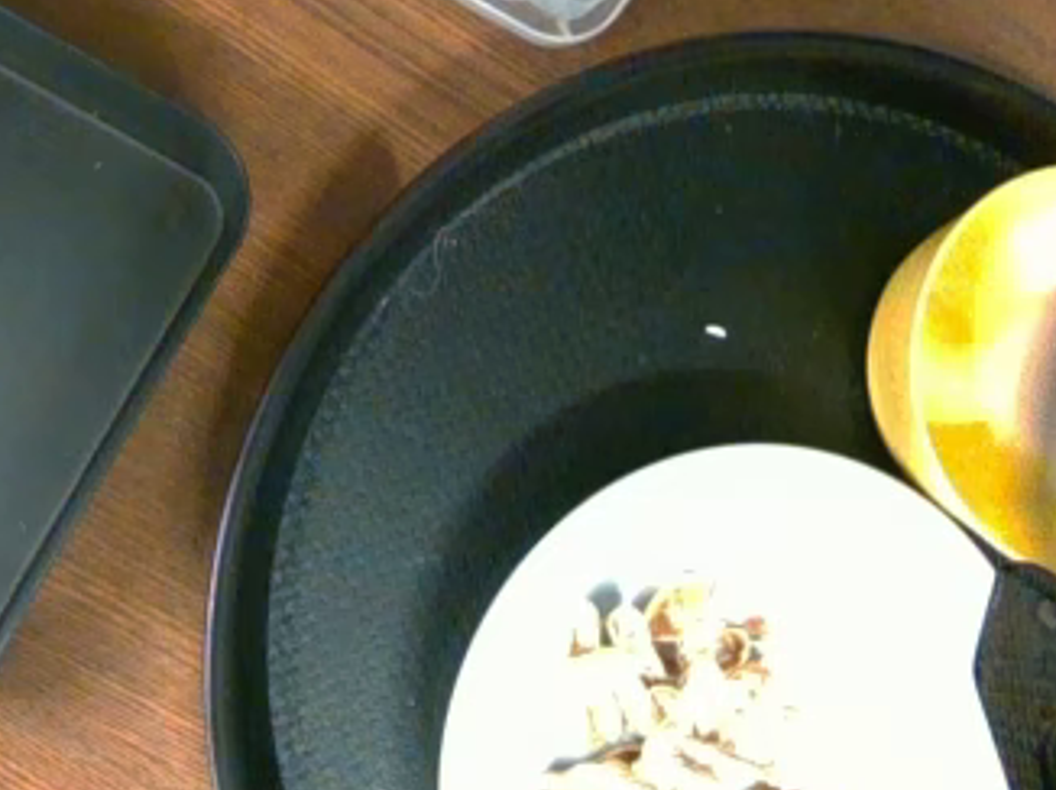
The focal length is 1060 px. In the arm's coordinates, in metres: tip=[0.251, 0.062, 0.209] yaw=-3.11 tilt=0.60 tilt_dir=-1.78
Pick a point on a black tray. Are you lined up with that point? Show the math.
Black tray: at (594, 312)
Spot straight below the gripper: (354, 463)
Offset right in the picture ≈ 0.072 m
Offset up in the picture ≈ 0.046 m
Picture right, in the arm's axes = (cos(yaw), sin(yaw)) = (cos(-3.11), sin(-3.11)) = (-1.000, -0.032)
Picture up, in the arm's axes = (-sin(yaw), cos(yaw)) = (0.032, -1.000)
Move = offset right · picture right + offset up · picture up = 0.072 · (-1.000, -0.032) + 0.046 · (0.032, -1.000) = (-0.071, -0.048) m
New position = tip + move = (0.251, 0.062) + (-0.071, -0.048) = (0.180, 0.014) m
Distance to move = √((-0.071)² + (-0.048)²) = 0.086 m
Lined up (within 0.02 m)? 0.086 ≥ 0.02, so no
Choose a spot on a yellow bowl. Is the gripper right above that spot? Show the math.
Yellow bowl: at (1041, 234)
Spot straight below the gripper: (354, 463)
Offset right in the picture ≈ 0.197 m
Offset up in the picture ≈ 0.069 m
Picture right, in the arm's axes = (cos(yaw), sin(yaw)) = (cos(-3.11), sin(-3.11)) = (-1.000, -0.032)
Picture up, in the arm's axes = (-sin(yaw), cos(yaw)) = (0.032, -1.000)
Move = offset right · picture right + offset up · picture up = 0.197 · (-1.000, -0.032) + 0.069 · (0.032, -1.000) = (-0.195, -0.075) m
New position = tip + move = (0.251, 0.062) + (-0.195, -0.075) = (0.056, -0.013) m
Distance to move = √((-0.195)² + (-0.075)²) = 0.209 m
Lined up (within 0.02 m)? 0.209 ≥ 0.02, so no
